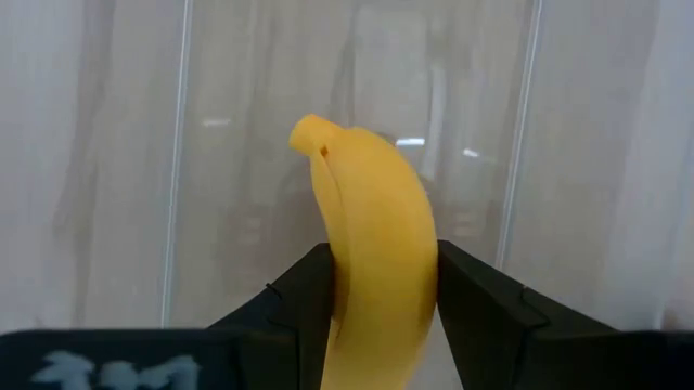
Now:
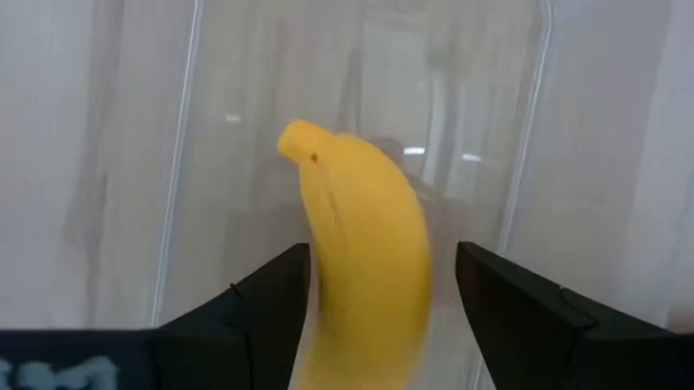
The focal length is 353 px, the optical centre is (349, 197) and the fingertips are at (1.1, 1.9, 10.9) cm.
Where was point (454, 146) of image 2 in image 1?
[454, 142]
